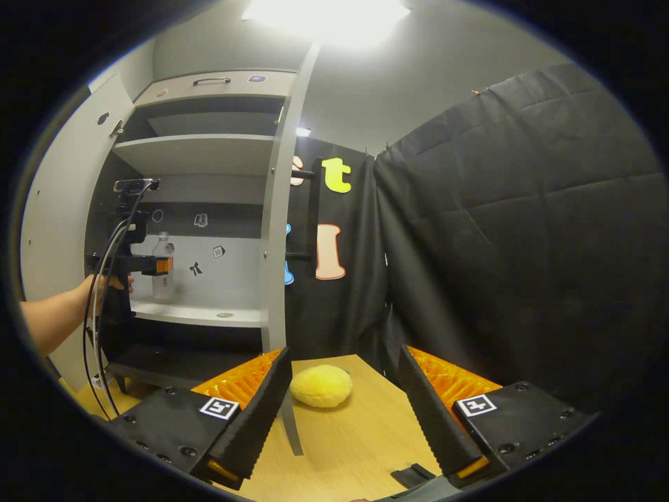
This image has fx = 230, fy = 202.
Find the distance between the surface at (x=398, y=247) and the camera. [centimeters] 106.6 centimeters.
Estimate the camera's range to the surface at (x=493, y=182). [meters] 0.603 meters.
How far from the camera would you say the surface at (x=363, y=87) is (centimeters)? 132.6 centimeters.
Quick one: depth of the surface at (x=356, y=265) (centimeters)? 110.5 centimeters.
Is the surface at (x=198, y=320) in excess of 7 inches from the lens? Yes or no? Yes.
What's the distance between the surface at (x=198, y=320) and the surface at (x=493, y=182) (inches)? 38.4 inches.
